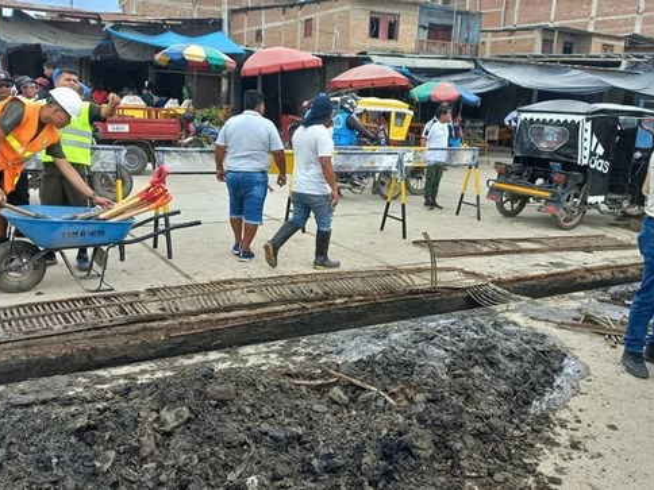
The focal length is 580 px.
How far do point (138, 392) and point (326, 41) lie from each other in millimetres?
33874

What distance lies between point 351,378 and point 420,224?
212 inches

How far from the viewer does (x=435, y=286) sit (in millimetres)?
5691

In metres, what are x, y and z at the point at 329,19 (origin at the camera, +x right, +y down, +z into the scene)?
(0.12, -13.29, 34.22)

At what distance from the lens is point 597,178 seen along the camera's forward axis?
8.98 meters

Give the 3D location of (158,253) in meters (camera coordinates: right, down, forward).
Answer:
(-1.86, 0.09, 6.45)

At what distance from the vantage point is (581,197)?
895cm

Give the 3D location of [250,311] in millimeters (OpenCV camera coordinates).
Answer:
(-633, 549, 4831)

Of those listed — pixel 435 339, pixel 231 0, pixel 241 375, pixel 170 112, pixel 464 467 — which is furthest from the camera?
pixel 231 0

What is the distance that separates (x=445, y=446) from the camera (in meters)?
3.02

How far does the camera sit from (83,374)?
12.1 ft

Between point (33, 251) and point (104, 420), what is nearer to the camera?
point (104, 420)

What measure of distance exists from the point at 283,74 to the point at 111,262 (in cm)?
2143

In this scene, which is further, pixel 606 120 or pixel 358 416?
pixel 606 120

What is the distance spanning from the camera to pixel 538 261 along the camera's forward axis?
23.2ft

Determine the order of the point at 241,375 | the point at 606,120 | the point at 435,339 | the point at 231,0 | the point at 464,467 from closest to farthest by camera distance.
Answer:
the point at 464,467 → the point at 241,375 → the point at 435,339 → the point at 606,120 → the point at 231,0

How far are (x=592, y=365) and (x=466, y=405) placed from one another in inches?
54.3

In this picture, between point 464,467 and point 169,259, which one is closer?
point 464,467

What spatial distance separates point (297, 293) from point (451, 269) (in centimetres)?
194

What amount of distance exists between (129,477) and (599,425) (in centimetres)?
261

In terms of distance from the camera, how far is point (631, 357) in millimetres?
4143

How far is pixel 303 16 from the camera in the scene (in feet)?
120

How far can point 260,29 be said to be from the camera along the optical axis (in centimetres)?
4101
